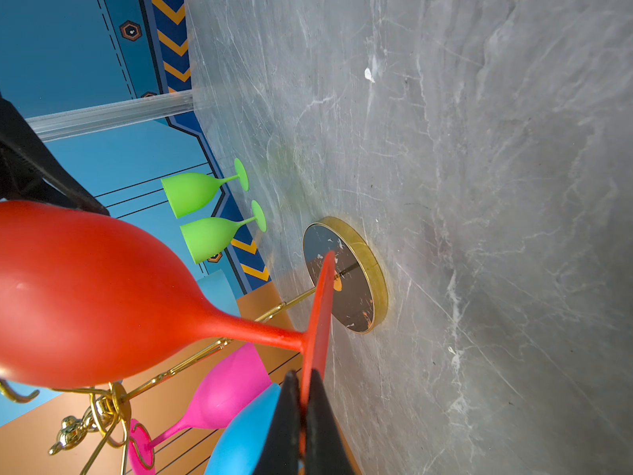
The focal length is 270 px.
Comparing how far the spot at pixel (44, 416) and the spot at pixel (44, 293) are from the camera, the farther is the spot at pixel (44, 416).
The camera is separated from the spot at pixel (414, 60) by 19.1 cm.
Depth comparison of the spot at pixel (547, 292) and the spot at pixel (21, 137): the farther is the spot at pixel (547, 292).
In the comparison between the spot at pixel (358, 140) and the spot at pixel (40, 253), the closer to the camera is the spot at pixel (40, 253).
